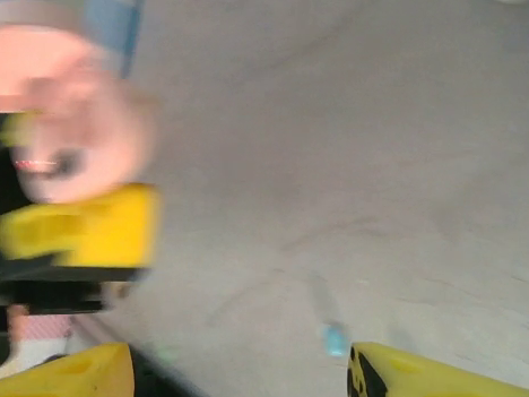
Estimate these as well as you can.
- How much more forward travel do the fingers need to be level with the pink case @ (45, 84)?
- roughly 0.085 metres
- Left/right offset of the pink case @ (45, 84) with respect to the end effector?
- 0.066 metres to the left
